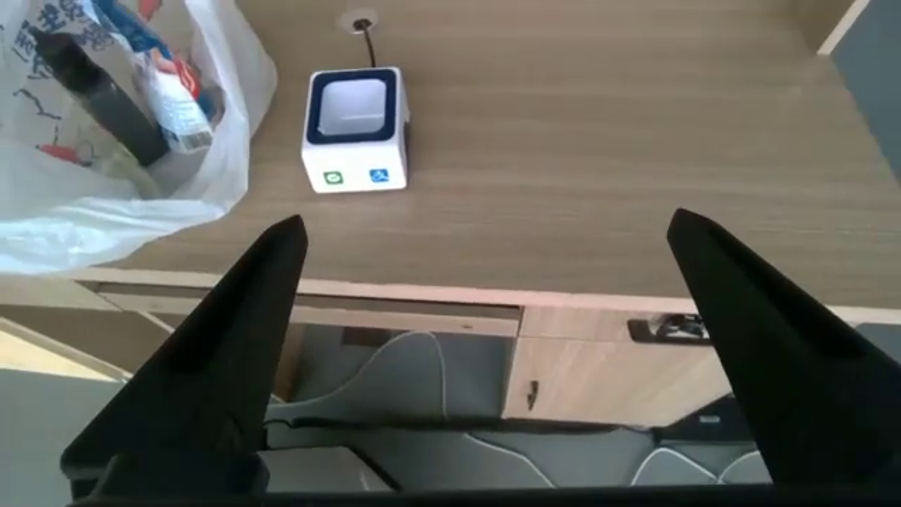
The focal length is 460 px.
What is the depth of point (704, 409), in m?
1.009
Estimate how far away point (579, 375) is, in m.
0.663
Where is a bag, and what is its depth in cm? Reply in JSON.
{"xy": [89, 206], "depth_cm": 36.7}
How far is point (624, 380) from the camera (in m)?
0.676
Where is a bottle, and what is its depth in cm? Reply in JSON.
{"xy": [79, 75], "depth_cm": 42.0}
